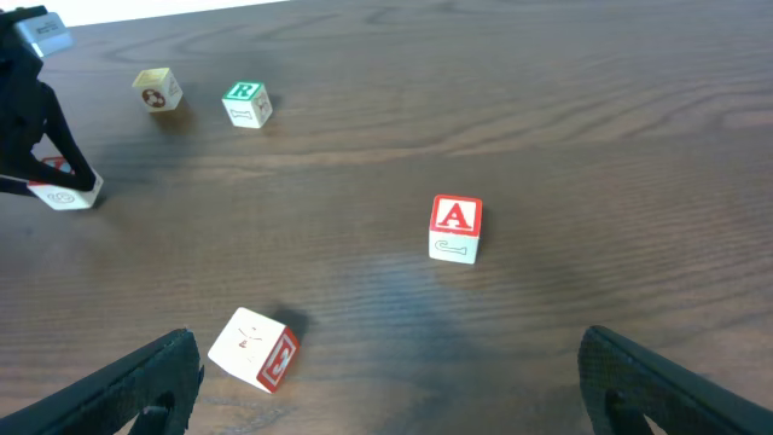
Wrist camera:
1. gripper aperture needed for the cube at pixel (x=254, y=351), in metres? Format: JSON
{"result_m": 0.039}
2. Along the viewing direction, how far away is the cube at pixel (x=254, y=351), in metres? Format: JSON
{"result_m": 0.197}
